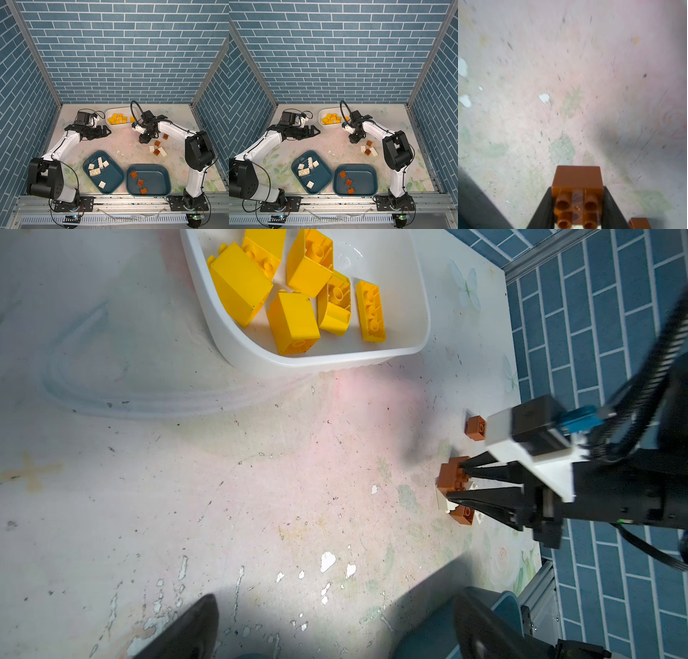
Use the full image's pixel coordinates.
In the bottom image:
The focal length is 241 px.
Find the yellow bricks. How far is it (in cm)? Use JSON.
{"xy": [298, 303], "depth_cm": 22.1}
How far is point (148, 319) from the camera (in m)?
0.186
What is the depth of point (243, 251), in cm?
19.6
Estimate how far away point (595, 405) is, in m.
0.555
